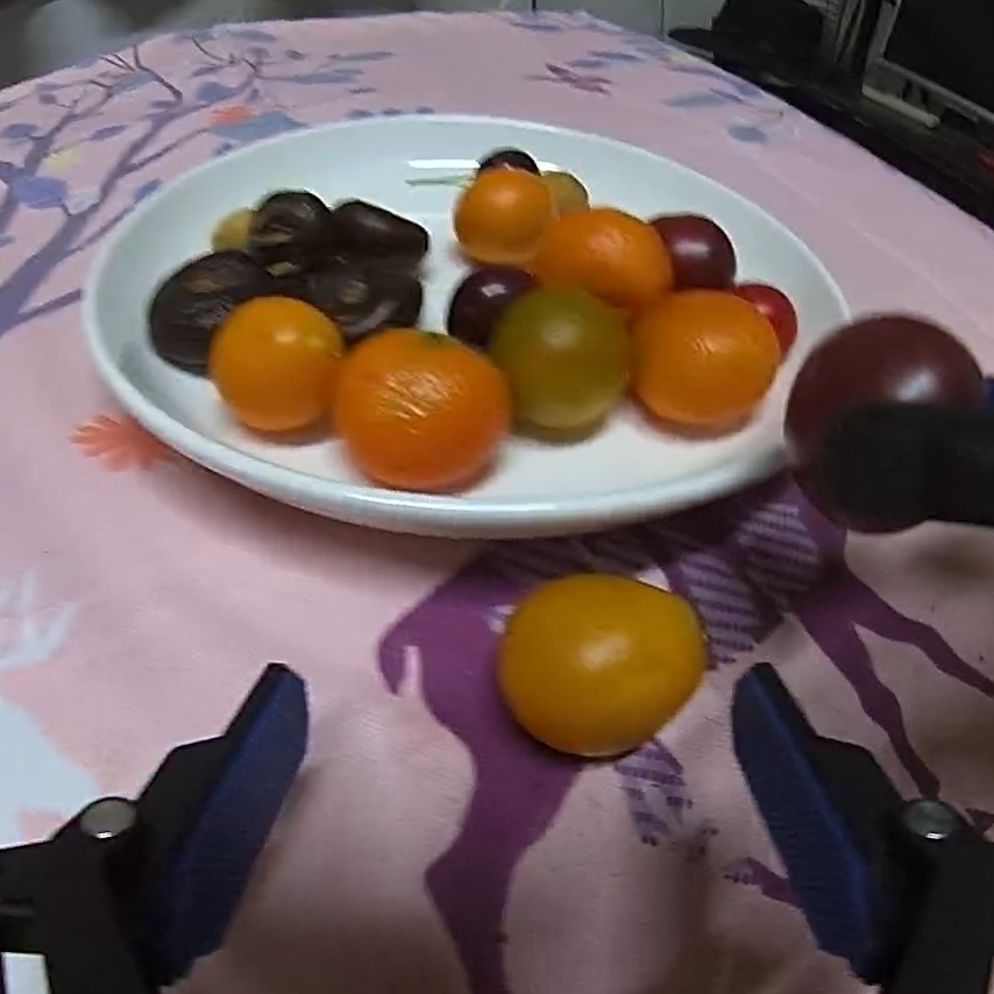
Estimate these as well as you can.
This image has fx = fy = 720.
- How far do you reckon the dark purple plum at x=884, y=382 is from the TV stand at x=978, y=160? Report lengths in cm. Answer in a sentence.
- From the dark purple plum to the TV stand it is 108 centimeters.
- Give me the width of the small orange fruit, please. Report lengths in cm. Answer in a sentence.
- The small orange fruit is approximately 4 centimeters in width.
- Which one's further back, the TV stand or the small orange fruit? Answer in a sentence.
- Of the pair the TV stand and the small orange fruit, the one farther out is the TV stand.
